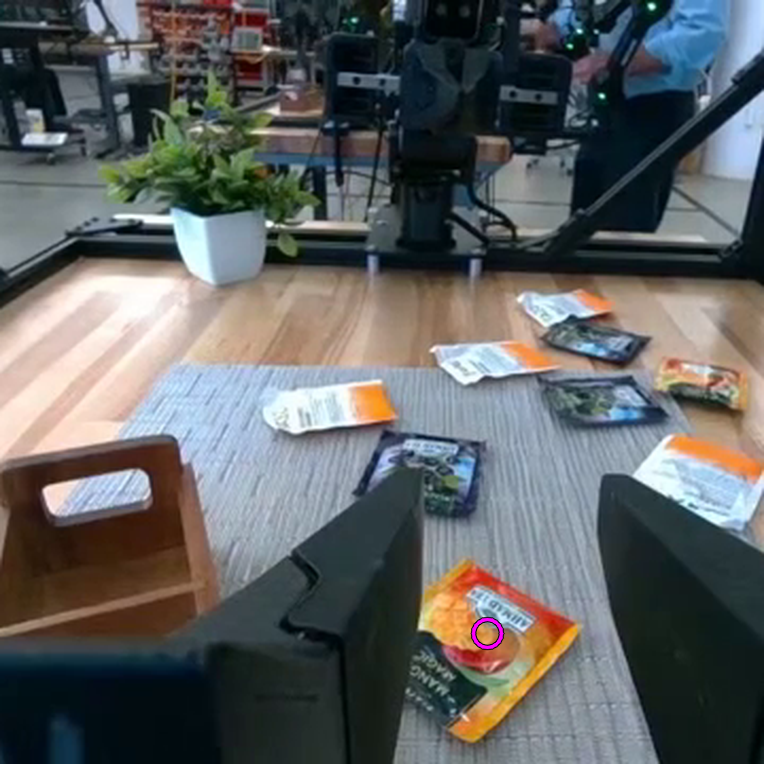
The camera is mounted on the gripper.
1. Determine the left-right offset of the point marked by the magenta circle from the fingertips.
left: 0.1 cm
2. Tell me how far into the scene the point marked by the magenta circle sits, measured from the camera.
28.4 cm
